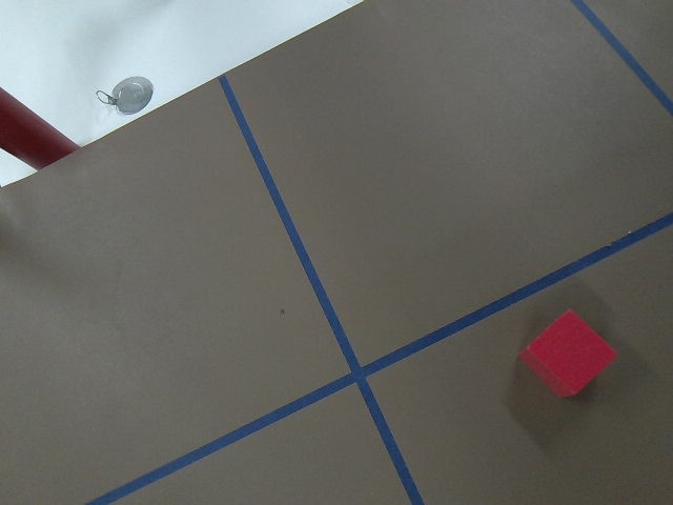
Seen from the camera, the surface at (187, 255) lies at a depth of 21.4 in.
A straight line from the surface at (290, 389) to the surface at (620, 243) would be 13.7 in long.
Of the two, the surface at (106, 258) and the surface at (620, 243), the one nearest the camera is the surface at (620, 243).
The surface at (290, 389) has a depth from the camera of 18.9 in.
